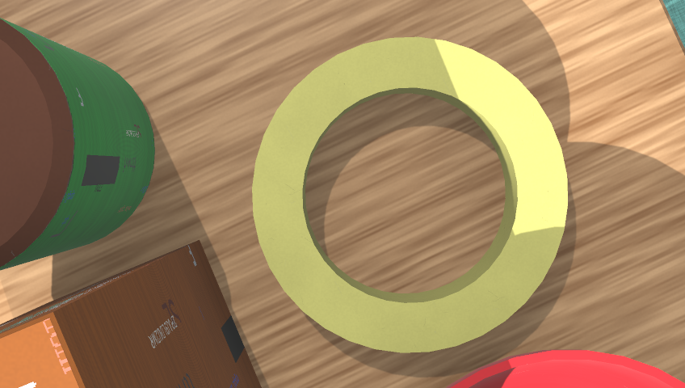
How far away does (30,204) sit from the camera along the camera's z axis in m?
0.232

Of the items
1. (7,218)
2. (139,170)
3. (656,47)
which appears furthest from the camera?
(656,47)

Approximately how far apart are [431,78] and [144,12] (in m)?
0.112

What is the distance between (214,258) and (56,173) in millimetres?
116

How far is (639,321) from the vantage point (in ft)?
1.125

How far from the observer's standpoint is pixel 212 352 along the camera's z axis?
28.5cm

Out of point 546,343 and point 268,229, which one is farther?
point 546,343

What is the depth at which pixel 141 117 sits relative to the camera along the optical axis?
1.059 feet

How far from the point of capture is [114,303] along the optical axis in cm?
20.7

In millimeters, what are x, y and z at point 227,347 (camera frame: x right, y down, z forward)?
(-40, 53, 310)

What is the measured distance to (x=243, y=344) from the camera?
0.341 meters

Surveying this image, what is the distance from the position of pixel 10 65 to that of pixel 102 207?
6.4 cm

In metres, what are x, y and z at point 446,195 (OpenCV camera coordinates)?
(0.039, 0.000, 0.342)

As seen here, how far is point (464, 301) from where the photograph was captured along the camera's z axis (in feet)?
1.045

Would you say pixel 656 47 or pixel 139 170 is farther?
pixel 656 47

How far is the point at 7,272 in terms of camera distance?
343 mm

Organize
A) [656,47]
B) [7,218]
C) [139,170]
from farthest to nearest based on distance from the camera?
[656,47], [139,170], [7,218]

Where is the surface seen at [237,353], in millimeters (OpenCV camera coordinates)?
(-38, 57, 322)

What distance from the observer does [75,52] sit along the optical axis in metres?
0.292

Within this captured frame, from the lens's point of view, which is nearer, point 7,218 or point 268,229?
point 7,218

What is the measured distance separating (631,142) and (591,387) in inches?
3.65

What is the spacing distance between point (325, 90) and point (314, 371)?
4.24 inches

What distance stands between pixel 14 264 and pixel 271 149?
9.9cm
